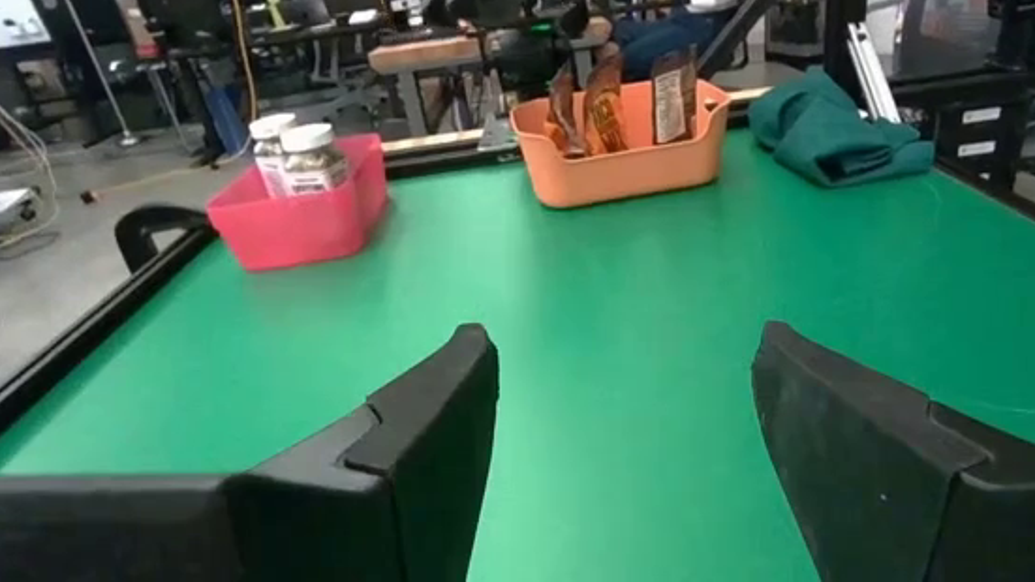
To reach the jar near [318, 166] from the image centre, should the gripper move away from or towards the image's left edge? Answer: Towards.
Suppose someone rolled the brown sachet near [602, 106] directly at the jar. Would it head toward the right or left of the photo? Answer: Left.
